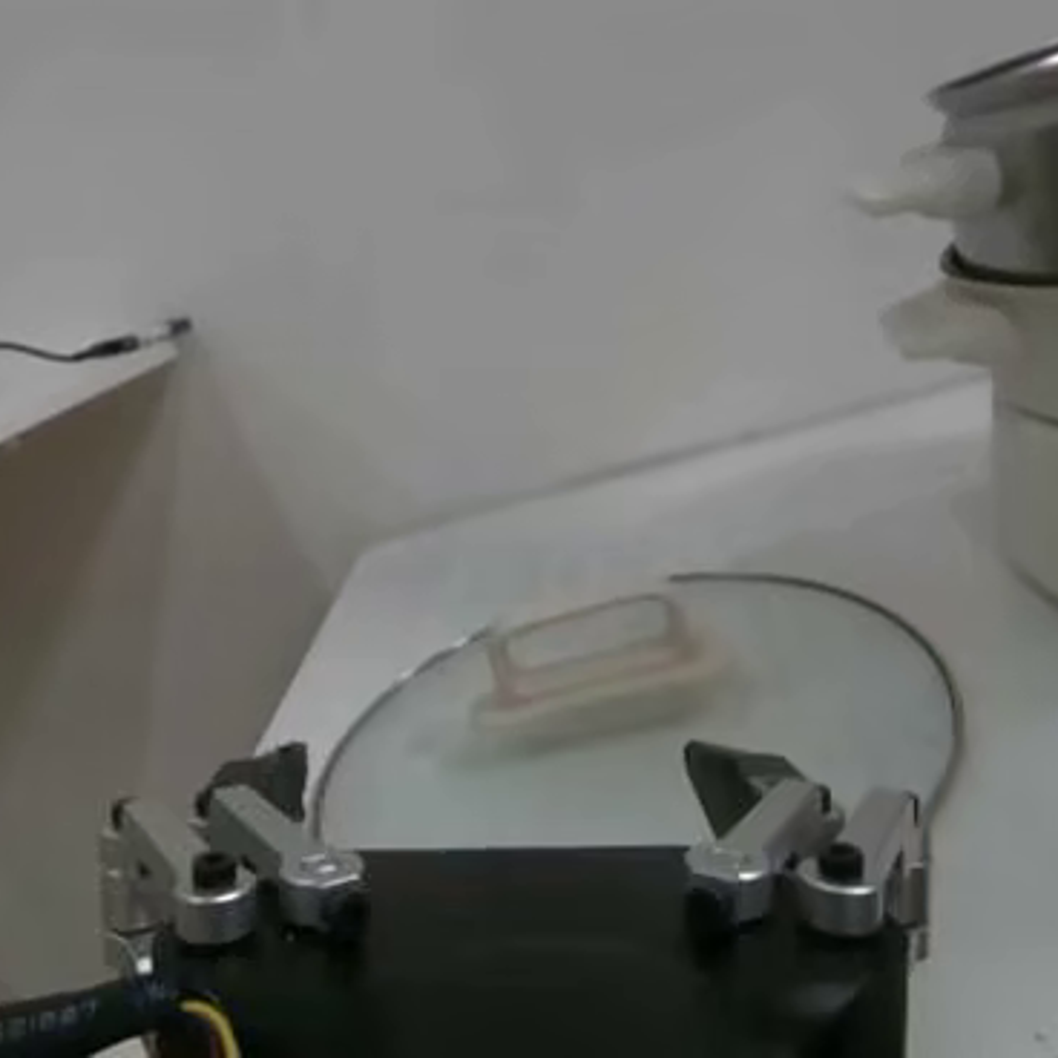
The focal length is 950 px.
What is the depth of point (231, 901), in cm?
15.1
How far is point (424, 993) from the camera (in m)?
0.13
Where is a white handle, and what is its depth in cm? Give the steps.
Location: (941, 185)
Opposite edges: (855, 184), (1001, 184)
Size in the image = 1001 - 855 = 146 px
True size ~ 5.4 cm
Distance = focal length * true size / size in the image = 950 * 5.4 / 146 = 35.1 cm
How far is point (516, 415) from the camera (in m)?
0.75
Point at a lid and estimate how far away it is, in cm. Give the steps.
Location: (774, 665)
Opposite edges: (327, 770), (945, 665)
Size in the image = sqrt((945 - 327)**2 + (770 - 665)**2) = 627 px
True size ~ 28.6 cm
Distance = focal length * true size / size in the image = 950 * 28.6 / 627 = 43.3 cm
